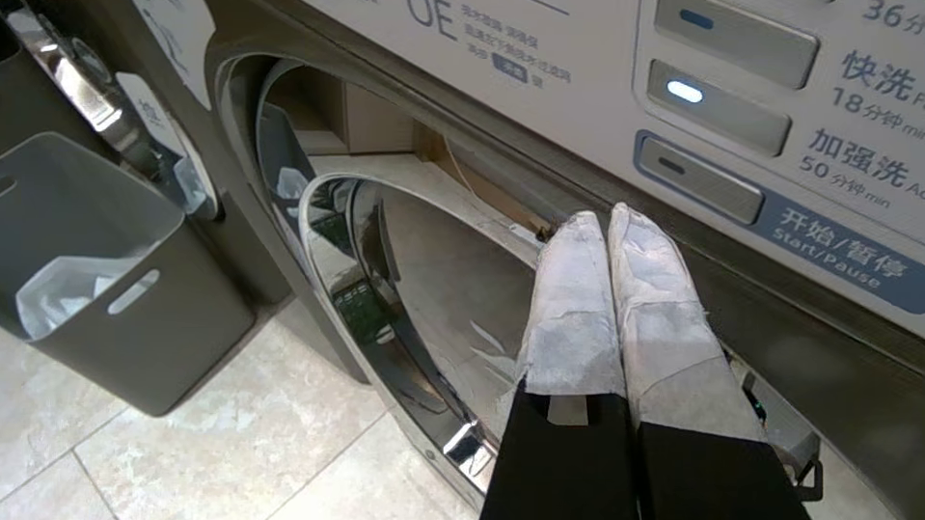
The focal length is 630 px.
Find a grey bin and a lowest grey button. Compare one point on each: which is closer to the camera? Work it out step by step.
Grey bin: at (47, 205), depth ≈ 107.6 cm
Lowest grey button: at (678, 168), depth ≈ 13.7 cm
Compare the depths: 13.7 < 107.6
Closer to the camera: lowest grey button
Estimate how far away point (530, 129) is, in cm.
15.7
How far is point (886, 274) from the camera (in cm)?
12.0
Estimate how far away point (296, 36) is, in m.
0.21
